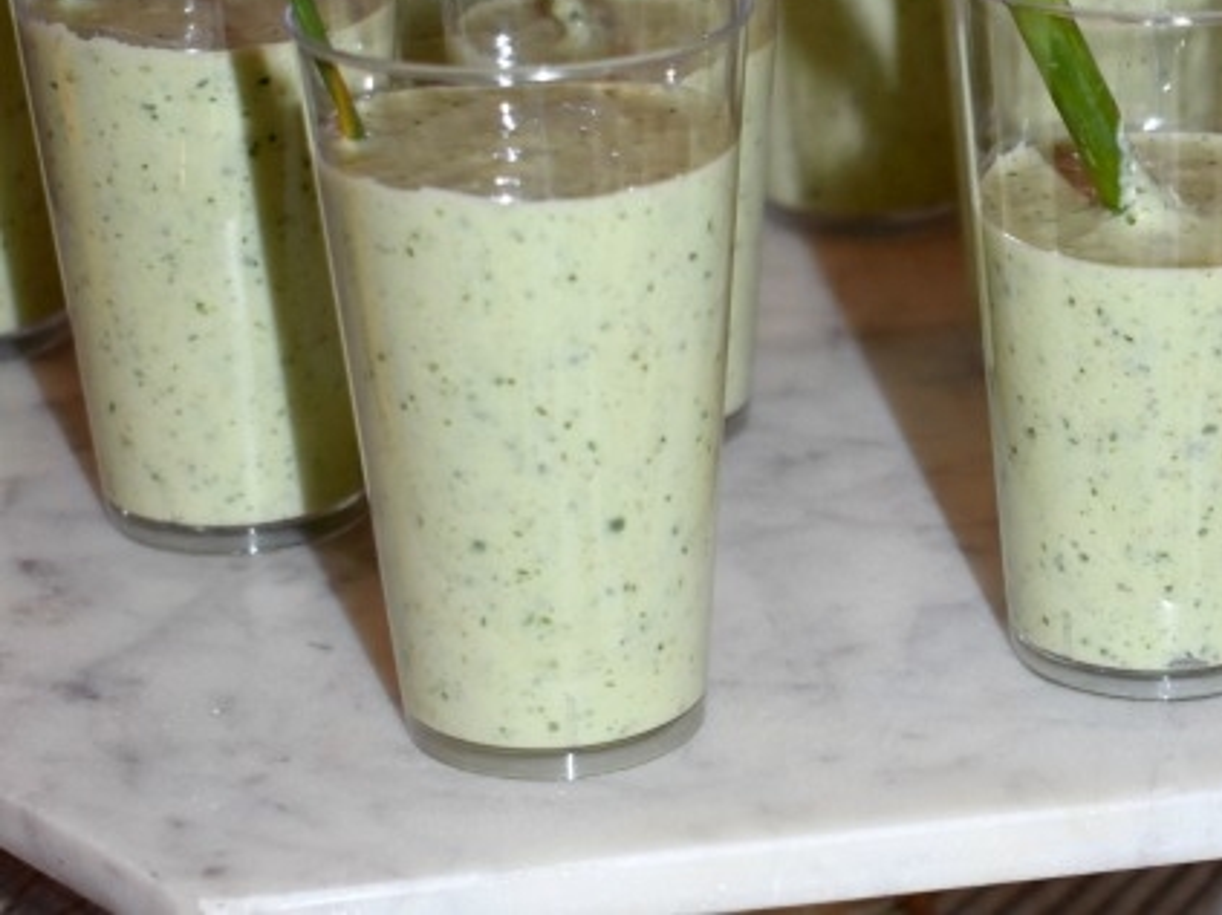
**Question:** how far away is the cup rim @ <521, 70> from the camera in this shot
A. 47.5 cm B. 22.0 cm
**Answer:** A

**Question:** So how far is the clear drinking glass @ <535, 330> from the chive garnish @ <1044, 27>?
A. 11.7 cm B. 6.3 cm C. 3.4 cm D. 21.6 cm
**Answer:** B

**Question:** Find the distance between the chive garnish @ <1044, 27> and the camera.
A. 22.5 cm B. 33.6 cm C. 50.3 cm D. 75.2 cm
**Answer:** C

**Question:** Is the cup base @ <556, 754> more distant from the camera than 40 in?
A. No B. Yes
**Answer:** A

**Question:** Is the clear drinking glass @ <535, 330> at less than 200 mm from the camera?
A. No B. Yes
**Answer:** A

